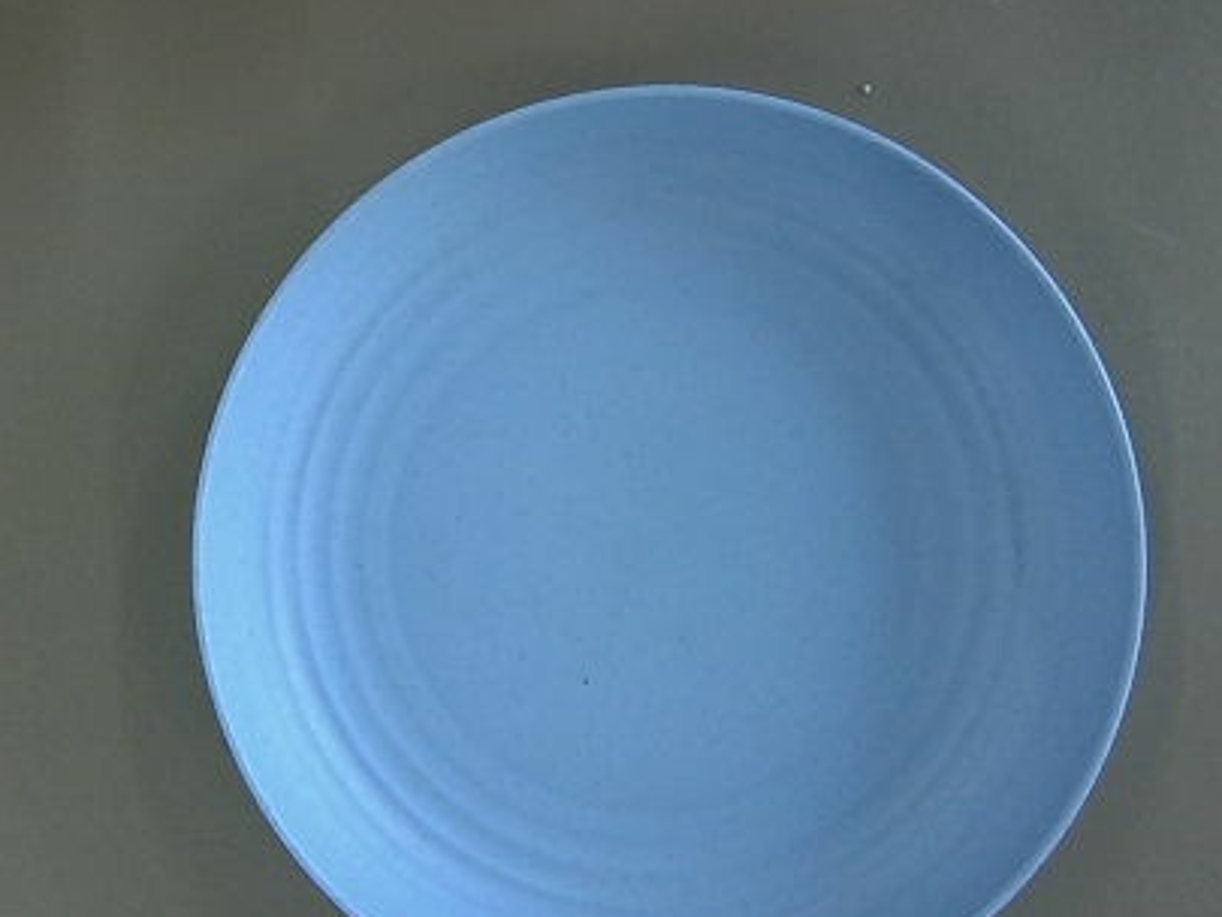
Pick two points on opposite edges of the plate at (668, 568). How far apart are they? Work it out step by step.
Actual size ≈ 23.0 cm
Opposite edges: (194, 562), (1148, 562)
Size in pixels = 1148 - 194 = 954 px
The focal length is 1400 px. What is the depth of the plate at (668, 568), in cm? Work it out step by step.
Depth = focal length · actual size / size in pixels = 1400 · 23.0 / 954 = 33.8 cm
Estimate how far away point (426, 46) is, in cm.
36.5
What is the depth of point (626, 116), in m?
0.338
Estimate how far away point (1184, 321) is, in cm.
36.1
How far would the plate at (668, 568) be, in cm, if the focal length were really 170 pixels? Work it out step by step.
Depth = focal length · actual size / size in pixels = 170 · 23.0 / 954 = 4.1 cm
